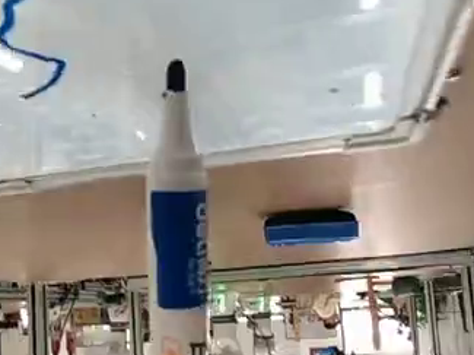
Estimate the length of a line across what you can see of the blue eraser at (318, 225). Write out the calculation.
Physical size ≈ 10.6 cm
Edge pixels: (264, 228), (357, 224)
Size in pixels = √((357 − 264)² + (228 − 224)²) = 93 px
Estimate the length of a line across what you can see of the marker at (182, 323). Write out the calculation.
Physical size ≈ 1.4 cm
Edge pixels: (150, 323), (207, 323)
Size in pixels = 207 − 150 = 57 px
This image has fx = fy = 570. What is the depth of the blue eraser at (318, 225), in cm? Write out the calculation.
Depth = focal length × physical size / size in pixels = 570 × 10.6 / 93 = 65.0 cm
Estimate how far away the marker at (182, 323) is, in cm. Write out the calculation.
Depth = focal length × physical size / size in pixels = 570 × 1.4 / 57 = 14.0 cm
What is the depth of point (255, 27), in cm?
19.7
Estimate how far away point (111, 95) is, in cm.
25.0
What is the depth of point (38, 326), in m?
1.485
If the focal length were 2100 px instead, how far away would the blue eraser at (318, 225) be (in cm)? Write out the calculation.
Depth = focal length × physical size / size in pixels = 2100 × 10.6 / 93 = 239.4 cm
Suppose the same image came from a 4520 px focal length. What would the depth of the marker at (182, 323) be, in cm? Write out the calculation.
Depth = focal length × physical size / size in pixels = 4520 × 1.4 / 57 = 111.0 cm
